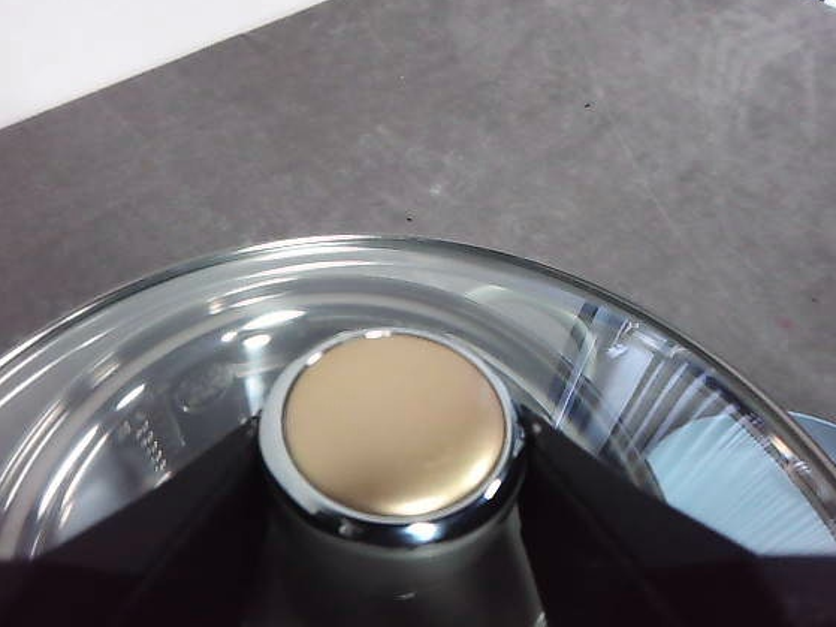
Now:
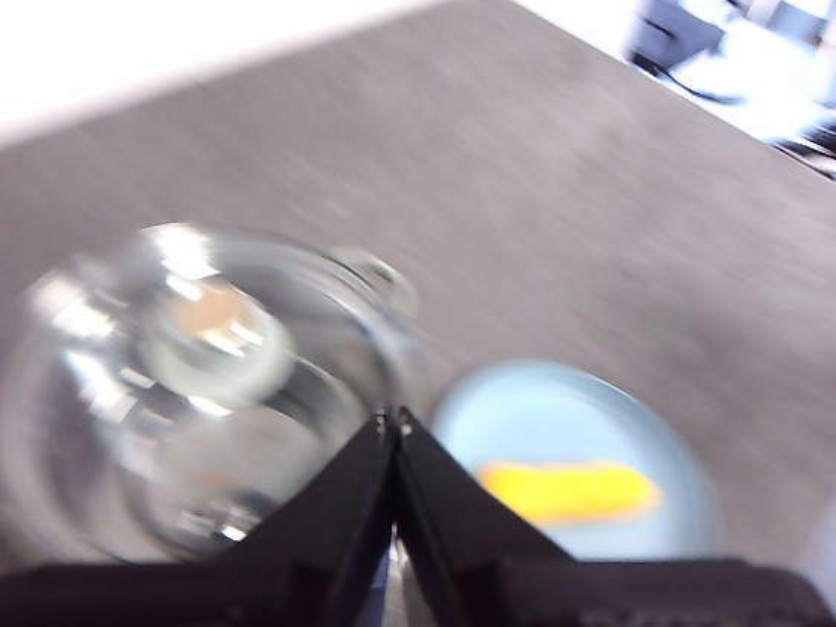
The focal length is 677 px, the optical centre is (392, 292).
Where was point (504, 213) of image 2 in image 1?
[655, 185]
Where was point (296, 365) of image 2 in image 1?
hidden
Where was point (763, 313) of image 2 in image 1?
out of view
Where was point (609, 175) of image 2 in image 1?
[788, 128]
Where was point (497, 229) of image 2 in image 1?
[648, 208]
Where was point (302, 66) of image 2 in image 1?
[377, 8]
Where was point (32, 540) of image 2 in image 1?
out of view
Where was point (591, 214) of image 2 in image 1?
[773, 182]
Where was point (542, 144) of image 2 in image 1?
[692, 90]
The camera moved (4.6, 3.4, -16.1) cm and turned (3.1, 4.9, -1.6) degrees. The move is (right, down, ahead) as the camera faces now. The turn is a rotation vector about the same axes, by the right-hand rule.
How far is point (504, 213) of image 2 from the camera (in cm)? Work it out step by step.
Same point in image 1: (655, 185)
Lens distortion: small
With the camera's turn undone = (655, 185) rotated by (-3.1, -4.9, 1.6) degrees = (591, 231)
Disparity in x = 591 - 504 = 87 px
Pixels from centre = 591 - 392 = 199 px
Depth = (focal length × move right - pixels from centre × move ahead) / disparity = (677 × 4.6 - 199 × (-16.1)) / 87 = (3114.2 - (-3203.9)) / 87 = 6318.1 / 87 = 72.6 cm
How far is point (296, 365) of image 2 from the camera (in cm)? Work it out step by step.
Same point in image 1: hidden, so can't triangulate
Depth ≈ 48.2 cm
